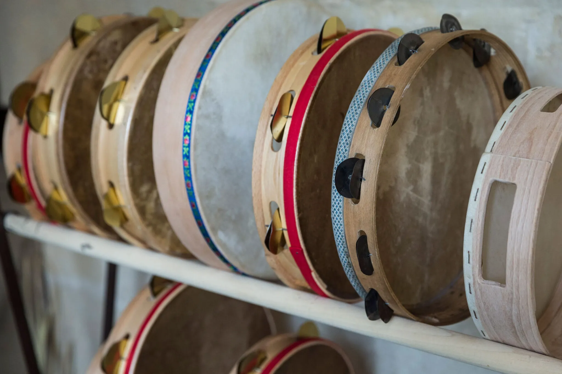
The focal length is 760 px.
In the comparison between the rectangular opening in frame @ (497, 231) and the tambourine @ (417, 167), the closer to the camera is the rectangular opening in frame.
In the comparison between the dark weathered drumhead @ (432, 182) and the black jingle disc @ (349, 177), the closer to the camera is the black jingle disc.
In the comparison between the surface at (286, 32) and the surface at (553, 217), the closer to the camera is the surface at (553, 217).
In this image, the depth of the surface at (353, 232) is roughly 71.8 cm.
